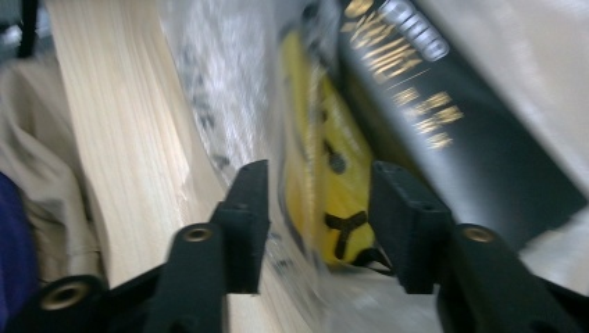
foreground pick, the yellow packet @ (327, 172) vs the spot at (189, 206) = the yellow packet @ (327, 172)
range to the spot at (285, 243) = 155mm
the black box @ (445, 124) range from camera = 127mm
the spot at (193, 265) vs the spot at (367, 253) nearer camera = the spot at (193, 265)
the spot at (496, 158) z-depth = 123mm
